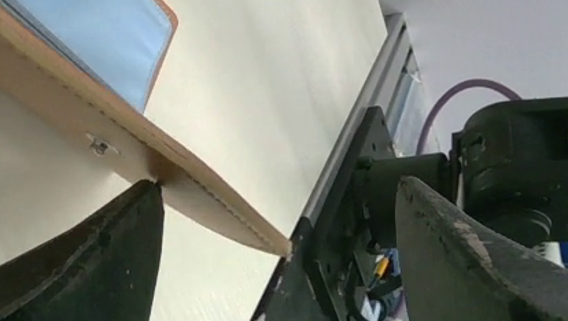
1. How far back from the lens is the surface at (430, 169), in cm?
39.2 cm
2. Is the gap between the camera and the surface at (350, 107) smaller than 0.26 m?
no
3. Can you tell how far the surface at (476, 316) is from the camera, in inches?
3.5 in
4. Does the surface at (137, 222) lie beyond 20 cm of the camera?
no
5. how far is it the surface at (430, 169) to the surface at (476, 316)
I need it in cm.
31.2 cm
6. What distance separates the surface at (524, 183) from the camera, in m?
0.336 m
